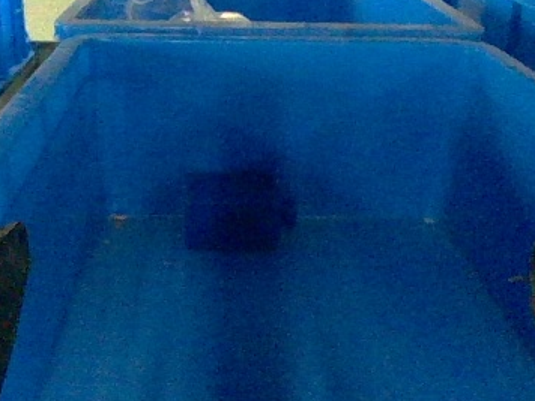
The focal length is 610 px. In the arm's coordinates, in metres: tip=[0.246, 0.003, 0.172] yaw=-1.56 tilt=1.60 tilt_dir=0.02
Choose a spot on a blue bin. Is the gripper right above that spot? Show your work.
Blue bin: pixel (78, 132)
Where the gripper would land: below the picture
Error right in the picture ≈ -0.110 m
Error up in the picture ≈ 0.288 m
Picture right, in the arm's axes = (cos(yaw), sin(yaw)) = (cos(-1.56), sin(-1.56)) = (0.011, -1.000)
Picture up, in the arm's axes = (-sin(yaw), cos(yaw)) = (1.000, 0.011)
Move = error right × picture right + error up × picture up = -0.110 × (0.011, -1.000) + 0.288 × (1.000, 0.011) = (0.287, 0.113) m
New position = tip + move = (0.246, 0.003) + (0.287, 0.113) = (0.533, 0.116) m
Distance to move = √(0.287² + 0.113²) = 0.308 m
Lined up (within 0.02 m)? 0.308 ≥ 0.02, so no
